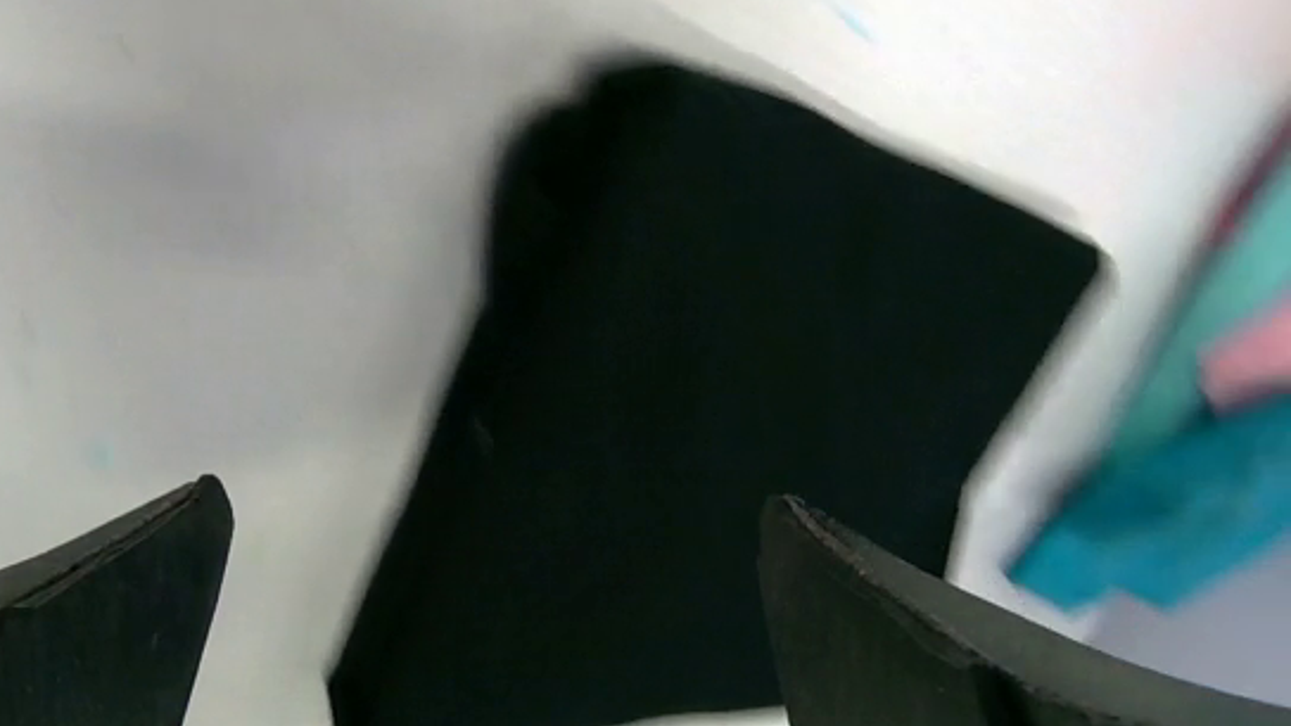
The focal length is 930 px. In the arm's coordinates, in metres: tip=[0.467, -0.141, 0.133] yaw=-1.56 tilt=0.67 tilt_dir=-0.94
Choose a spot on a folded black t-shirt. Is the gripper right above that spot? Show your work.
Folded black t-shirt: pixel (696, 421)
Where the gripper would land: (269, 283)
Error right in the image ≈ 0.134 m
Error up in the image ≈ -0.073 m
Image right, in the arm's axes = (cos(yaw), sin(yaw)) = (cos(-1.56), sin(-1.56)) = (0.011, -1.000)
Image up, in the arm's axes = (-sin(yaw), cos(yaw)) = (1.000, 0.011)
Move = error right × image right + error up × image up = 0.134 × (0.011, -1.000) + (-0.073) × (1.000, 0.011) = (-0.072, -0.135) m
New position = tip + move = (0.467, -0.141) + (-0.072, -0.135) = (0.395, -0.276) m
Length of the move = √((-0.072)² + (-0.135)²) = 0.153 m
Lined up (within 0.02 m)? 0.153 ≥ 0.02, so no
